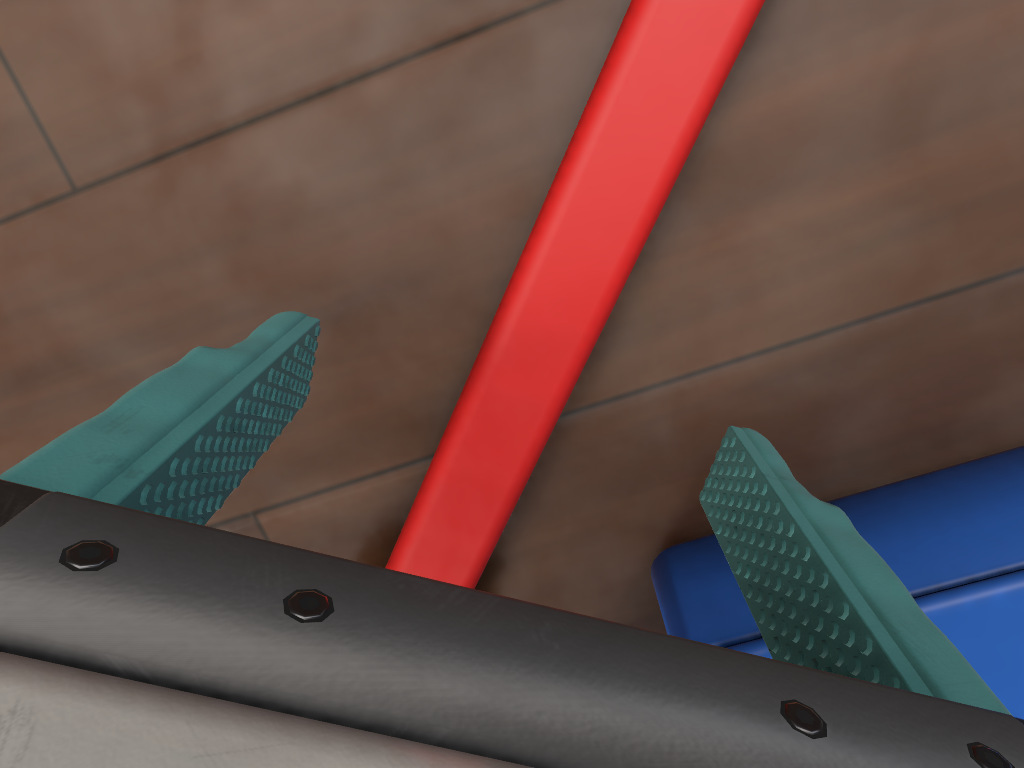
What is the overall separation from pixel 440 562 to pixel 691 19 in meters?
0.184

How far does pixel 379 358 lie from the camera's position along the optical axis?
23.0cm

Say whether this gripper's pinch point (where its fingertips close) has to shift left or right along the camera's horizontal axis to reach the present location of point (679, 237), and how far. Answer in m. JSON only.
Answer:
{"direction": "right", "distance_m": 0.051}

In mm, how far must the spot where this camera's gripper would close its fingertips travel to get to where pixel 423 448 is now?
66

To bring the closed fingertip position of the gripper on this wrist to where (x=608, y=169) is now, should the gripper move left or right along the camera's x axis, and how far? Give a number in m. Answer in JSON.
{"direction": "right", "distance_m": 0.026}

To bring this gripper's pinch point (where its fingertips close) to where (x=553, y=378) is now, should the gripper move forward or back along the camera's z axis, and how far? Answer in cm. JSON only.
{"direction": "forward", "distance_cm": 3.1}

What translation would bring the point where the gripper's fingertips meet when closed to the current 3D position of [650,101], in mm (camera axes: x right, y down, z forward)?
(36, -85, 2)

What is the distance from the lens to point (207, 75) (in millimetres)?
201

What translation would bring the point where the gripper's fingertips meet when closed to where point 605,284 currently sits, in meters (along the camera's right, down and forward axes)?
(0.026, -0.037, 0.020)

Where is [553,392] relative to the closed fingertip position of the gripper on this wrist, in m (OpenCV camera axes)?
(0.012, -0.005, 0.032)

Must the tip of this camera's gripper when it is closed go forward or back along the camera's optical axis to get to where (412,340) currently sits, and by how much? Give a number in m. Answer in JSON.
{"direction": "forward", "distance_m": 0.042}

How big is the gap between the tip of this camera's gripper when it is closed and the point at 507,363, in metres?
0.033

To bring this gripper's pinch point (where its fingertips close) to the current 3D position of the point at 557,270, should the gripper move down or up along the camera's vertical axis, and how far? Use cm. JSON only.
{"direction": "up", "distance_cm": 4.1}

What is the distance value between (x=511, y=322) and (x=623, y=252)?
3.9 centimetres

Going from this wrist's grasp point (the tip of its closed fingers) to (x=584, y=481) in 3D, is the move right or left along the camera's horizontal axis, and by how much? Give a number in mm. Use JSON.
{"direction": "right", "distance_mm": 24}

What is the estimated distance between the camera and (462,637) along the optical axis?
0.067 m

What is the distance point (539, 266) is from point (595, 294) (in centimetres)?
1.9

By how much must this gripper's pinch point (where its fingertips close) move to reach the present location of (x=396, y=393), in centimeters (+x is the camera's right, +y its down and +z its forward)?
(-4.1, -0.4, 4.8)

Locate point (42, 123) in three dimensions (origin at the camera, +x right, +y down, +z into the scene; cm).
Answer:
(-14.1, -7.8, 20.6)

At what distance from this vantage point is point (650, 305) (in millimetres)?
222
